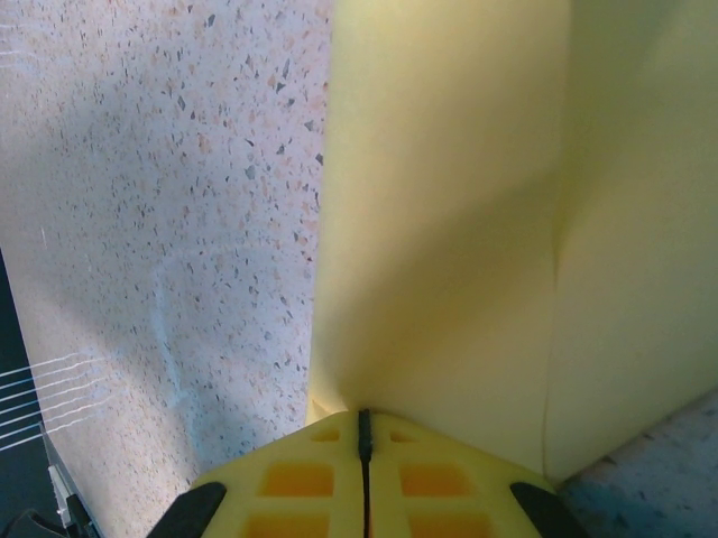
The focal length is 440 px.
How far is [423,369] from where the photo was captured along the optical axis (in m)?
0.08

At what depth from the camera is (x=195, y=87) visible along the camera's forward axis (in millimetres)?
121

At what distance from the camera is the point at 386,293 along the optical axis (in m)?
0.08

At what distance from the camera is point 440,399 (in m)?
0.08

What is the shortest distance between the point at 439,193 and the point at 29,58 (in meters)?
0.30

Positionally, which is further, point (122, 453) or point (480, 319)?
point (122, 453)

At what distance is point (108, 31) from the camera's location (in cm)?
15.9

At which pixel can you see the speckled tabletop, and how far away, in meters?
(168, 224), 0.154 meters

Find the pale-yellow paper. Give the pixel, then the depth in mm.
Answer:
(449, 202), 67 mm

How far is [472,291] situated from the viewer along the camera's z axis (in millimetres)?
68

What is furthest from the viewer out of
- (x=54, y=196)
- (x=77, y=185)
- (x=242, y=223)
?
(x=54, y=196)

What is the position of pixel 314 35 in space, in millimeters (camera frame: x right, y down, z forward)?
(-9, -46, 84)

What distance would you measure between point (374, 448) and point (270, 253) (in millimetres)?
57

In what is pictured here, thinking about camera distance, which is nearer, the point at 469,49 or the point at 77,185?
the point at 469,49

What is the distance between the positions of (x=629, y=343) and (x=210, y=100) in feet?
0.36

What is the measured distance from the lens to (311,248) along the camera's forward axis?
0.10 m

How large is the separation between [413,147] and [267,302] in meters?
0.06

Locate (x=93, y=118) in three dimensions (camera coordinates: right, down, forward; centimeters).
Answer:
(-11.7, -6.8, 19.1)

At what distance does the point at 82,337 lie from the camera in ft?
1.00
